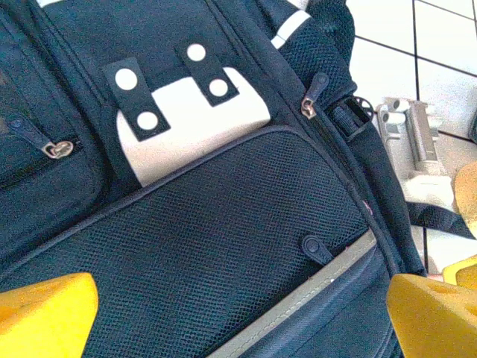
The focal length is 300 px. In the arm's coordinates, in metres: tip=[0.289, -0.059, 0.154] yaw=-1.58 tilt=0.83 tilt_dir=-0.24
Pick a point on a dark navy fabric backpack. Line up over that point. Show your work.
Dark navy fabric backpack: at (258, 168)
Where the gripper would land: (205, 286)
Error right in the picture ≈ 0.032 m
Error up in the picture ≈ 0.073 m
Picture right, in the arm's axes = (cos(yaw), sin(yaw)) = (cos(-1.58), sin(-1.58)) = (-0.009, -1.000)
Picture up, in the arm's axes = (-sin(yaw), cos(yaw)) = (1.000, -0.009)
Move = error right × picture right + error up × picture up = 0.032 × (-0.009, -1.000) + 0.073 × (1.000, -0.009) = (0.073, -0.033) m
Target = tip + move = (0.289, -0.059) + (0.073, -0.033) = (0.362, -0.092) m
Distance to move = √(0.073² + (-0.033)²) = 0.080 m
Lined up to begin with (within 0.02 m)? 0.080 ≥ 0.02, so no
